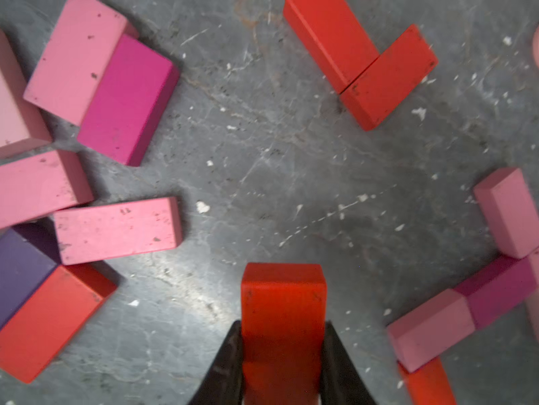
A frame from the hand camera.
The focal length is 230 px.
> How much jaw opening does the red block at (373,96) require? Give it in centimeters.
3.0
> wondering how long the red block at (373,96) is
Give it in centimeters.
6.4
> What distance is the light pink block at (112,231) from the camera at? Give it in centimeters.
12.4
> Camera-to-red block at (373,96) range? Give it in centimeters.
14.6
